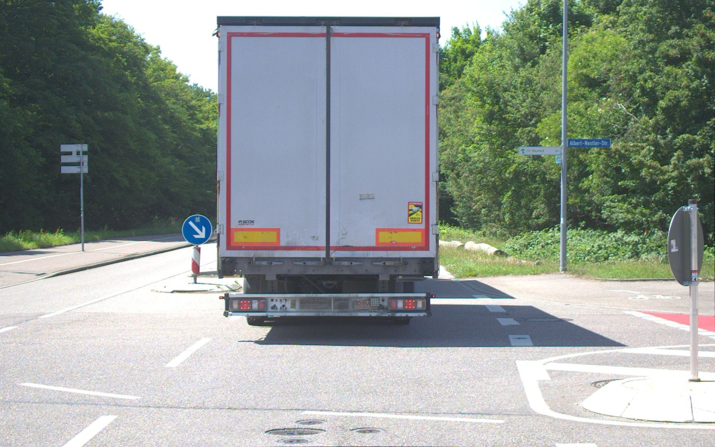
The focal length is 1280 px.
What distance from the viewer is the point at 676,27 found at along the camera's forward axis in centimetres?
3443

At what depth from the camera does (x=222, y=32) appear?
1408 cm

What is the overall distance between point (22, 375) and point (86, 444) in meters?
3.87

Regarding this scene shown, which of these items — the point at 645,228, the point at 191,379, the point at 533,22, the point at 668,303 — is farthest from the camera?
the point at 533,22

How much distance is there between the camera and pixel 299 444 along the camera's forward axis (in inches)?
326

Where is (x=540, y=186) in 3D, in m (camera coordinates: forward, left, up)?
(59.64, -8.67, 1.54)

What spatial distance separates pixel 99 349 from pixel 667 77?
22452mm

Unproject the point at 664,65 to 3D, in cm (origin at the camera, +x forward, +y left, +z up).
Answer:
(3431, -832, 411)

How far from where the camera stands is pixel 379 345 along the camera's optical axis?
47.5 ft

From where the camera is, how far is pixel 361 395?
10.6m

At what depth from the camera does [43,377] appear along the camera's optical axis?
11.8 meters

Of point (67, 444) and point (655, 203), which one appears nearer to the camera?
point (67, 444)

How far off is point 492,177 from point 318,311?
1897 inches

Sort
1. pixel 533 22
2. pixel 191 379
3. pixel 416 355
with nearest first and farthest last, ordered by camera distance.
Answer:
1. pixel 191 379
2. pixel 416 355
3. pixel 533 22

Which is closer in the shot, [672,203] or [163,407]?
[163,407]

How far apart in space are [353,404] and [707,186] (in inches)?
933

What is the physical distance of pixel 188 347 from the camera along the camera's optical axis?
1444 centimetres

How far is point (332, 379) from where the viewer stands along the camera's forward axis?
1152 centimetres

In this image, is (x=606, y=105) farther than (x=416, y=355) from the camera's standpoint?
Yes

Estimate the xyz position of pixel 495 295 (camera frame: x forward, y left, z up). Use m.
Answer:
(24.10, -2.66, -1.45)

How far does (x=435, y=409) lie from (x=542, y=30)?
152 feet

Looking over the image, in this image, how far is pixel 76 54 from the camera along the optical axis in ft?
238

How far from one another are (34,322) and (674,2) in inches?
872
